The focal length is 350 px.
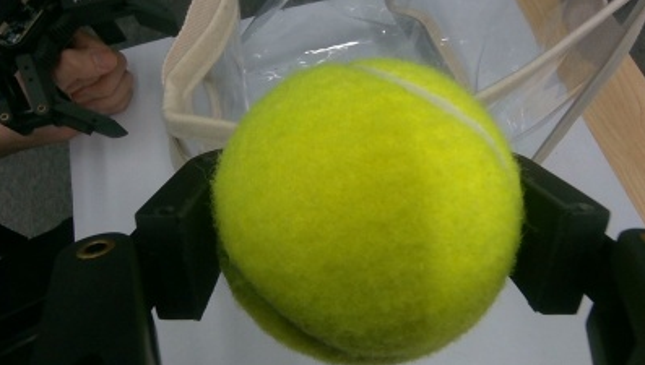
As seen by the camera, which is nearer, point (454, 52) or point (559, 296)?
point (559, 296)

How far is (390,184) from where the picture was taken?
6.1 centimetres

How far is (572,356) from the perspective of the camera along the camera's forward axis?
0.277m

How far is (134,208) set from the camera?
33.8 centimetres

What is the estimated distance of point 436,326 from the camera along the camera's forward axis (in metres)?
0.065

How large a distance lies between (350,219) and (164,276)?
42 millimetres

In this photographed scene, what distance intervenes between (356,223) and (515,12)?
429 millimetres

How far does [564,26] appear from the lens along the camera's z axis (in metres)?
0.209

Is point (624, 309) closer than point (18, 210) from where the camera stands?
Yes

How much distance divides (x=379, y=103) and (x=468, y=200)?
2.4 cm

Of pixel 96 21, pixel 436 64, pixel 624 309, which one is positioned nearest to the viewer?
pixel 624 309

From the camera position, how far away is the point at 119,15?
0.275m

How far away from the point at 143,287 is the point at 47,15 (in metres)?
0.288

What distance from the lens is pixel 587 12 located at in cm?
19.4

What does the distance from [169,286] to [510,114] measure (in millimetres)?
354

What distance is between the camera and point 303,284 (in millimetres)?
63

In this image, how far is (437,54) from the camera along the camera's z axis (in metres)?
0.363

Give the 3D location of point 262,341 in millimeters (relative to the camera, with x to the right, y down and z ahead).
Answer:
(-50, 133, 296)

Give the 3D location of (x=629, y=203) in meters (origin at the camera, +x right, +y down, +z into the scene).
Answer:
(0.275, 0.019, 0.308)

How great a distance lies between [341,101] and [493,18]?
0.395 meters

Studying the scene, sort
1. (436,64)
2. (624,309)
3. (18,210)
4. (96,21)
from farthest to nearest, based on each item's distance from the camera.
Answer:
(18,210)
(436,64)
(96,21)
(624,309)

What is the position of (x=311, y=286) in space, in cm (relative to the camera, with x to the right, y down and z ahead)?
(-0.2, 1.8, 6.2)

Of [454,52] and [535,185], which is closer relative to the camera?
[535,185]
